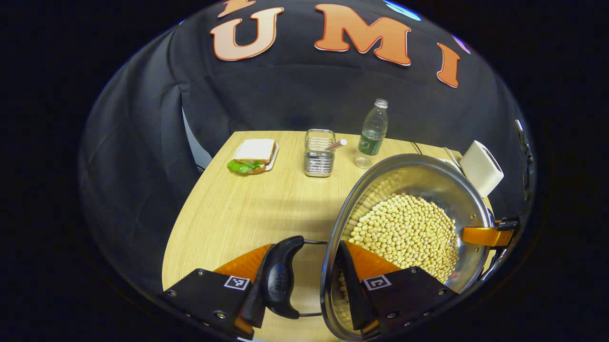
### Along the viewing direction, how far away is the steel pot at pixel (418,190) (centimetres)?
The steel pot at pixel (418,190) sits about 18.6cm away.

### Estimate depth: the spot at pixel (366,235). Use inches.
Looks like 6.2in.

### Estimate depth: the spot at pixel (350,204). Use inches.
4.9in.

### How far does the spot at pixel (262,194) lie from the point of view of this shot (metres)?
I'd say 0.387m.

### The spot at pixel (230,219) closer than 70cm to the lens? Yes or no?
yes

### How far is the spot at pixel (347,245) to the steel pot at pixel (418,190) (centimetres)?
Around 15.7cm.

